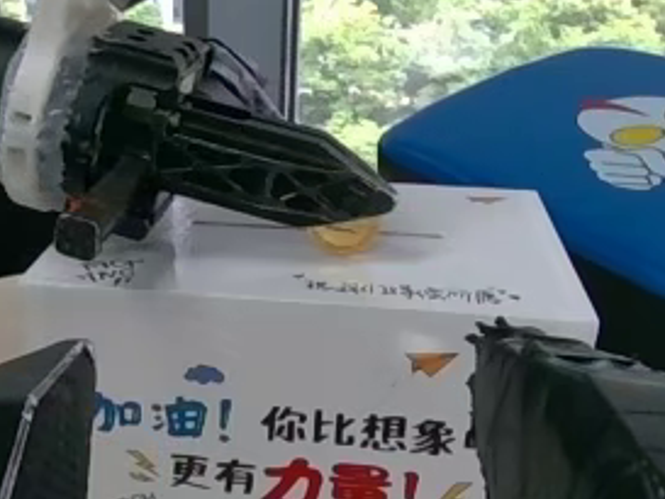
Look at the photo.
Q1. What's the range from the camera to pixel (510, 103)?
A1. 51.3 cm.

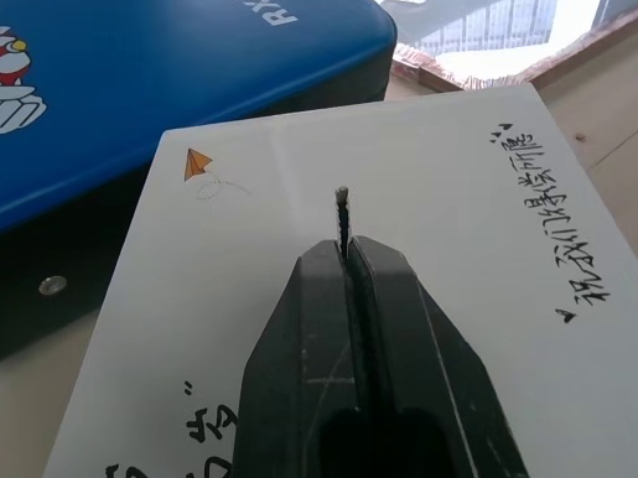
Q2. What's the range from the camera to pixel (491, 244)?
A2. 11.9 cm.

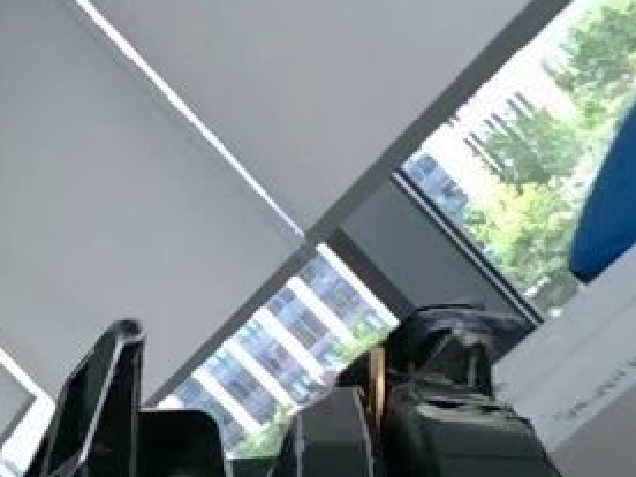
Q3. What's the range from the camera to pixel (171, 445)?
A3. 19.1 cm.

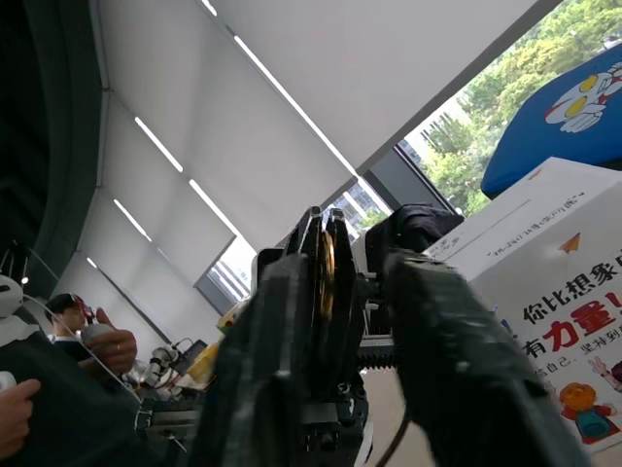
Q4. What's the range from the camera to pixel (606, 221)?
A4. 19.9 cm.

